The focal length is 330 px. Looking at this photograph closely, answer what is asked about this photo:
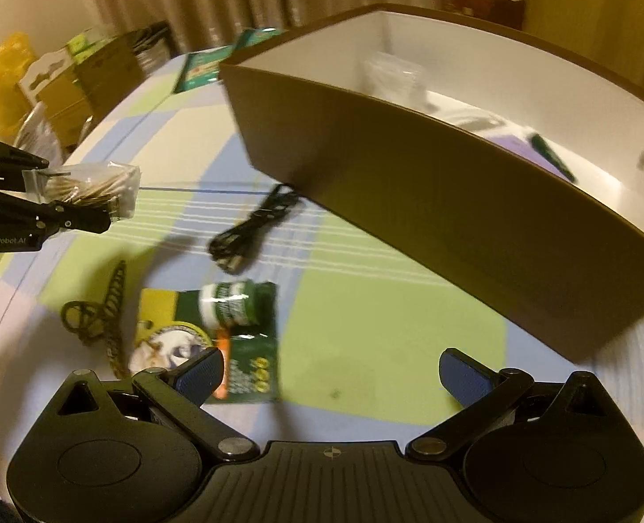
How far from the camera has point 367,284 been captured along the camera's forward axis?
0.771ft

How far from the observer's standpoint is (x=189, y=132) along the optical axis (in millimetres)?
397

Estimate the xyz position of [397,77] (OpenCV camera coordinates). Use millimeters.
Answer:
(89, -222, 342)

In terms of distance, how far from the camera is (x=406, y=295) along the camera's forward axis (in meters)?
0.226

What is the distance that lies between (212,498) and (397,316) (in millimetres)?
191

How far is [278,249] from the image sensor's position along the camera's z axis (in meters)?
0.264

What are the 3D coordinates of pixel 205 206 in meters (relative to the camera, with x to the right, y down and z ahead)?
(-0.115, -0.055, 0.307)

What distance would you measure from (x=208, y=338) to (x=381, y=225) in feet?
0.495

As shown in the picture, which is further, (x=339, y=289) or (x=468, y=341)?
(x=339, y=289)

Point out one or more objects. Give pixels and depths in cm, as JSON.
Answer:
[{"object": "brown hair clip", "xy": [97, 318], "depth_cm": 23.1}]

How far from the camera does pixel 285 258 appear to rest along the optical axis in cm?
25.7

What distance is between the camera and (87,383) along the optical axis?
68mm

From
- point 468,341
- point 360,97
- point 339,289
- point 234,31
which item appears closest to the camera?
point 360,97

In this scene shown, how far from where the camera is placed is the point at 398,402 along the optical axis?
0.185 meters

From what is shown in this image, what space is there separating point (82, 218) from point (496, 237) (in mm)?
273

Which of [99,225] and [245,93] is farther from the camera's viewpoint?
[245,93]

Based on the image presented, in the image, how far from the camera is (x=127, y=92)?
3.439 ft

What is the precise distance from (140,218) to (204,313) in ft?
0.585
